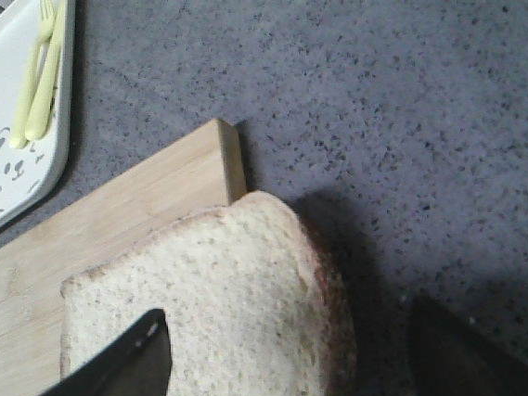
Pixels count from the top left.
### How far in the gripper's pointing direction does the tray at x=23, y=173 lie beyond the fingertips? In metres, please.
0.245

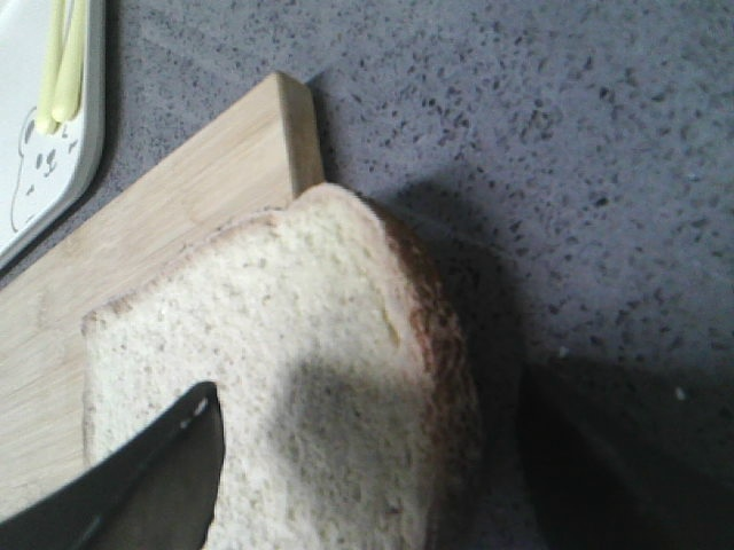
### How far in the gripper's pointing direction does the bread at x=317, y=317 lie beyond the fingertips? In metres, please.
0.022

